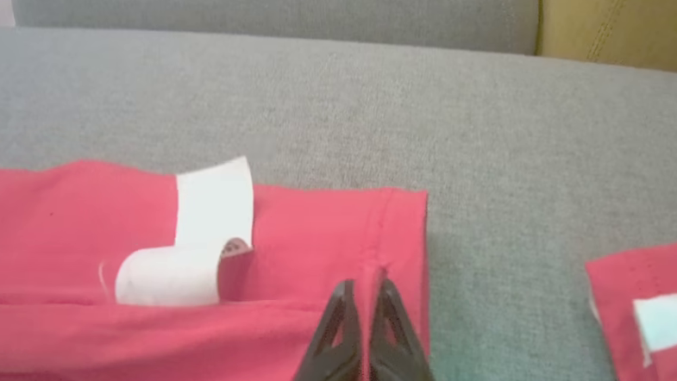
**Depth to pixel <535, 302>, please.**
14.7cm

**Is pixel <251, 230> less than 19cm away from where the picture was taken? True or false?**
true

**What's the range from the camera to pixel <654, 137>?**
21.0cm

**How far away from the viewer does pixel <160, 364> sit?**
10.3cm

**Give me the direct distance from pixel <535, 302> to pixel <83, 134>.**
22.4cm

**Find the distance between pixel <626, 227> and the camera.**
16.8cm

